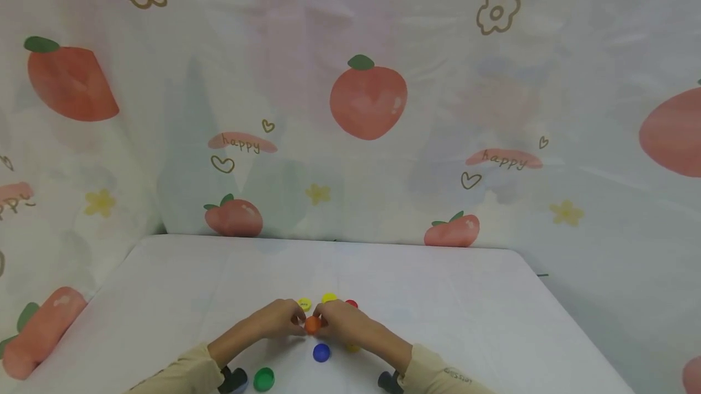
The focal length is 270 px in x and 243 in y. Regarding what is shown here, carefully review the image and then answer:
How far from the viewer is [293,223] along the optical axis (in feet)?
2.363

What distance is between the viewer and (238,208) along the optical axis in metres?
0.695

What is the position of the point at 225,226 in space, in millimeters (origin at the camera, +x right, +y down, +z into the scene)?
(-348, 91, 725)

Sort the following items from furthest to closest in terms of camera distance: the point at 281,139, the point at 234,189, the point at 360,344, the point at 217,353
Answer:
the point at 234,189 > the point at 281,139 > the point at 360,344 > the point at 217,353

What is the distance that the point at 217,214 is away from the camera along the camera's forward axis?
69.7cm

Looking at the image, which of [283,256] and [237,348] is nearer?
[237,348]

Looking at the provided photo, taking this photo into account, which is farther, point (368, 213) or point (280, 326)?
point (368, 213)

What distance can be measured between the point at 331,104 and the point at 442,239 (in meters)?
0.500

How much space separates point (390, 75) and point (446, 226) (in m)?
0.450

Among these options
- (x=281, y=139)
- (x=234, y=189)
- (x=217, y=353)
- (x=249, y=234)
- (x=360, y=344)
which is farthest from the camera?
(x=249, y=234)

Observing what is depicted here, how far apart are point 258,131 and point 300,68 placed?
168mm

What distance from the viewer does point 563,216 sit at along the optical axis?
649 mm

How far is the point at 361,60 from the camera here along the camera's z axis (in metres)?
0.473

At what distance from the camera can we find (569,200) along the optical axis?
2.080 feet

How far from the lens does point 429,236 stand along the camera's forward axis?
2.442 ft

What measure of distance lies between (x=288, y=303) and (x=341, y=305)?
96 mm

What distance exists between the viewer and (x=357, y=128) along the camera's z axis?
21.50 inches

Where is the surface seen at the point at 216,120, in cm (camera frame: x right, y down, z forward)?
(-28.9, -18.2, 55.9)

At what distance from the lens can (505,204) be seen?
0.692 m

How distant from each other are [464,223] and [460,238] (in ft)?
0.171

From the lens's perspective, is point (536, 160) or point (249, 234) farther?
point (249, 234)

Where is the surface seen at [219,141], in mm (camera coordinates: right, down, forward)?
(-299, -140, 591)

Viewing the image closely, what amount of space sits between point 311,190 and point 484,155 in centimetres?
41.2
